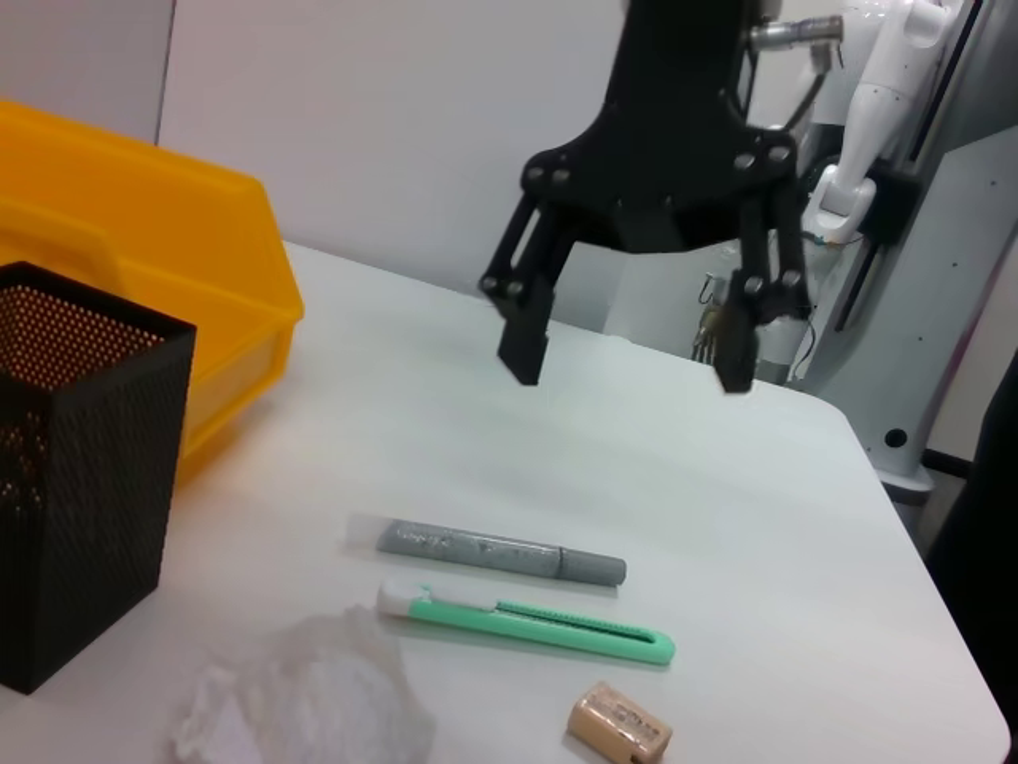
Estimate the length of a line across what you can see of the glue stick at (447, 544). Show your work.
True span: about 13.0 cm
Edge pixels: (347, 529), (625, 573)
Span in the image = sqrt((625 - 347)^2 + (573 - 529)^2) = 281 px
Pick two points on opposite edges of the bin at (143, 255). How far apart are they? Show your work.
True span: about 18.2 cm
Edge pixels: (42, 112), (265, 393)
Span in the image = sqrt((265 - 42)^2 + (393 - 112)^2) = 359 px
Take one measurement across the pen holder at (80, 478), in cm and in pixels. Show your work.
True span: about 12.0 cm
Edge pixels: (98, 290), (98, 635)
Span in the image = 635 - 290 = 345 px
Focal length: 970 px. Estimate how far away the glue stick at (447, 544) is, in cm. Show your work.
Distance from the camera = focal length * true span / span in the image = 970 * 13.0 / 281 = 44.9 cm
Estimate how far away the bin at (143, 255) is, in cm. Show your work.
Distance from the camera = focal length * true span / span in the image = 970 * 18.2 / 359 = 49.2 cm
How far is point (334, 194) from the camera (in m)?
0.804
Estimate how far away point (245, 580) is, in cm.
39.2
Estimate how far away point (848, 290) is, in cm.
200.3
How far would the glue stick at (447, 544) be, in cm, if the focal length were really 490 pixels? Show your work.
Distance from the camera = focal length * true span / span in the image = 490 * 13.0 / 281 = 22.7 cm
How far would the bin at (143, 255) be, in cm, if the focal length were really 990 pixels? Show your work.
Distance from the camera = focal length * true span / span in the image = 990 * 18.2 / 359 = 50.2 cm
